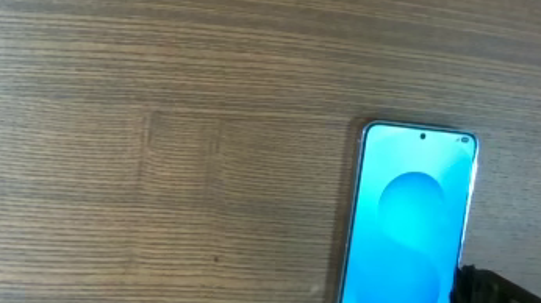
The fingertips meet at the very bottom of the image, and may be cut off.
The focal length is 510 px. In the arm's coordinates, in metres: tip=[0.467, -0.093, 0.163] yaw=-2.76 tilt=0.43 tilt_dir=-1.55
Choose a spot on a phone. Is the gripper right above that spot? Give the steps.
Phone: at (415, 156)
Spot straight below the gripper: (170, 157)
Error right in the image ~ 0.137 m
Error up in the image ~ 0.000 m
Image right, in the arm's axes = (cos(yaw), sin(yaw)) = (cos(-2.76), sin(-2.76)) = (-0.928, -0.372)
Image up, in the arm's axes = (-sin(yaw), cos(yaw)) = (0.372, -0.928)
Move = error right * image right + error up * image up = 0.137 * (-0.928, -0.372) + 0.000 * (0.372, -0.928) = (-0.127, -0.051) m
Target = tip + move = (0.467, -0.093) + (-0.127, -0.051) = (0.340, -0.144) m
Distance to move = sqrt((-0.127)**2 + (-0.051)**2) = 0.137 m
Lined up (within 0.02 m)? 0.137 >= 0.02, so no
